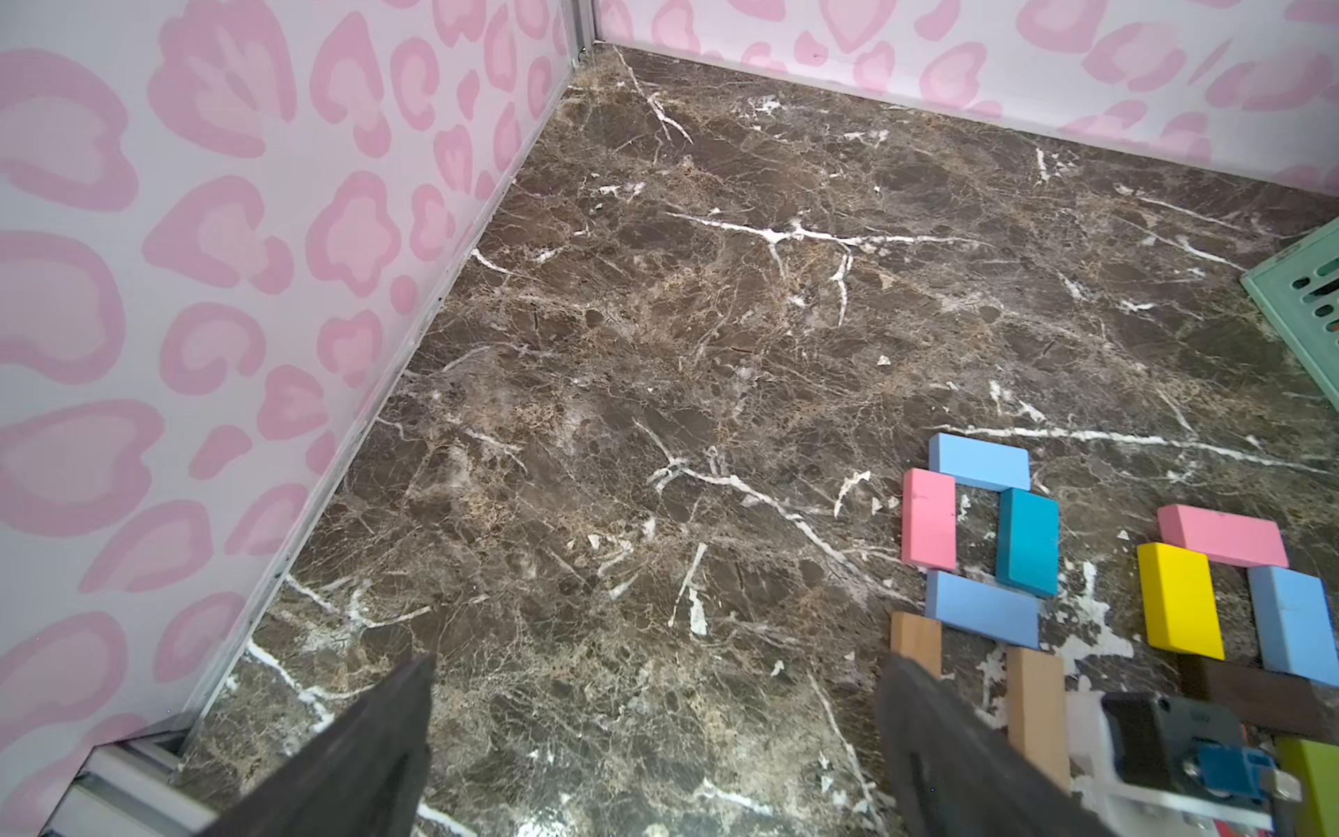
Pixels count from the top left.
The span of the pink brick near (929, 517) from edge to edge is 3.5 centimeters.
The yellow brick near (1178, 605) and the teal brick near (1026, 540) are 8.9 centimeters apart.
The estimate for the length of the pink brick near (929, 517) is 6.2 centimeters.
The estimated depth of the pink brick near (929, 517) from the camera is 31.4 centimeters.
